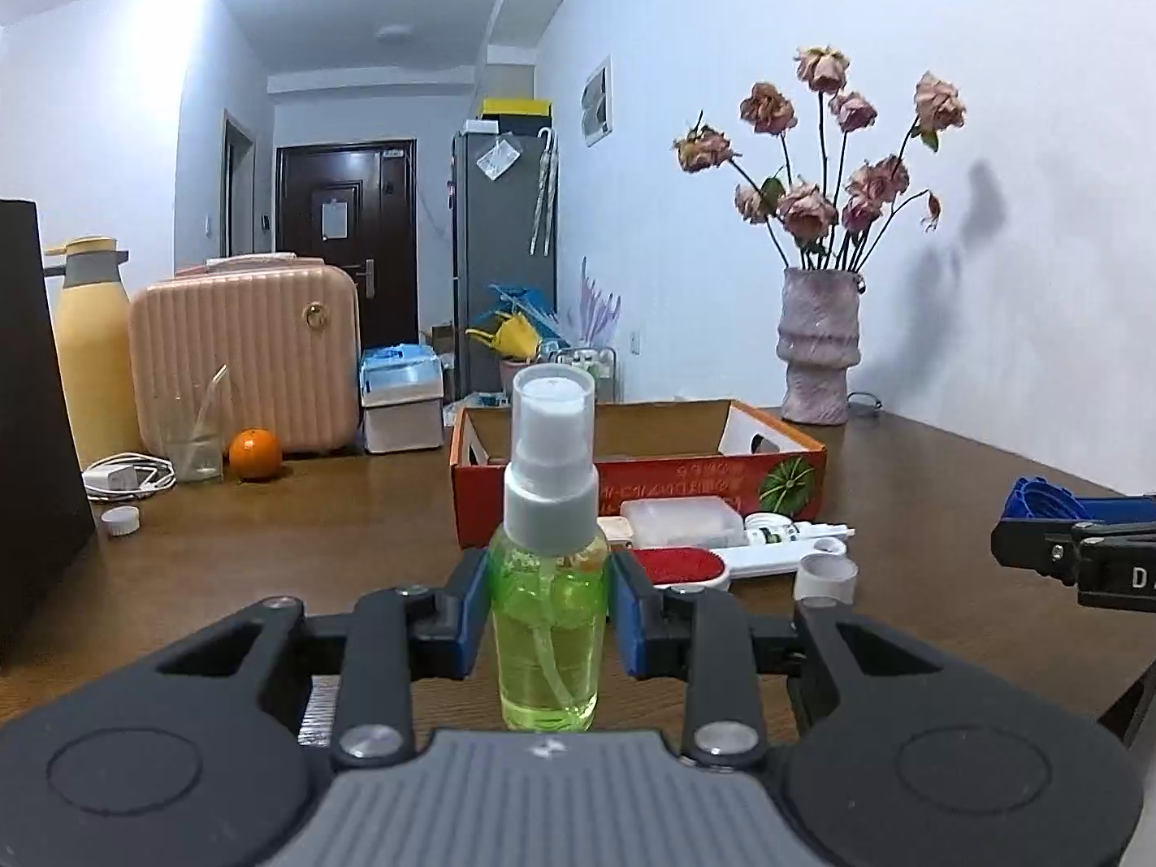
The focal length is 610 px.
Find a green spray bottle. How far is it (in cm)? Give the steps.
Pixel: (547, 563)
Opposite edges: (490, 546), (608, 548)
Size in the image = √((608 - 490)² + (548 - 546)²) = 118 px
Physical size ≈ 2.7 cm
Depth = focal length · physical size / size in the image = 610 · 2.7 / 118 = 14.0 cm
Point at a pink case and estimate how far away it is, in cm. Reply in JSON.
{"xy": [280, 318], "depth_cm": 67.1}
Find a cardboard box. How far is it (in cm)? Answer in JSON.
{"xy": [750, 461], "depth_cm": 49.1}
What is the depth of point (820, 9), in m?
0.975
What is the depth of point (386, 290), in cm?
481.3
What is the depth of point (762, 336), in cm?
141.2
